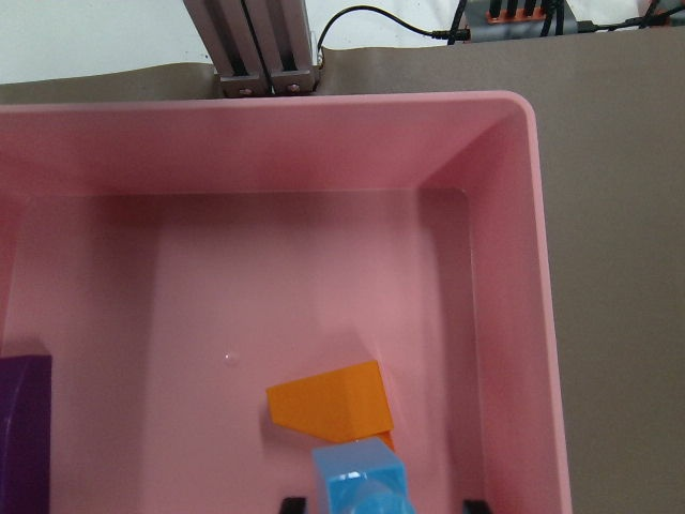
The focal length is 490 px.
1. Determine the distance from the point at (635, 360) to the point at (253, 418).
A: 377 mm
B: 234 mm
B: 234 mm
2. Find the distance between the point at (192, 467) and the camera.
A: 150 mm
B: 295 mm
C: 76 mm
B: 295 mm
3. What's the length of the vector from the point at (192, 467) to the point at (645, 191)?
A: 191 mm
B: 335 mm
B: 335 mm
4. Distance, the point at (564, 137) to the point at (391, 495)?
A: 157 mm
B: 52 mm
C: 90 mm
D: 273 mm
D: 273 mm
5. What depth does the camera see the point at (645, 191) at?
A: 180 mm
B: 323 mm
B: 323 mm
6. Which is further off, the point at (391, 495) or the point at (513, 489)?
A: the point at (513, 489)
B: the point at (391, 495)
A: the point at (513, 489)
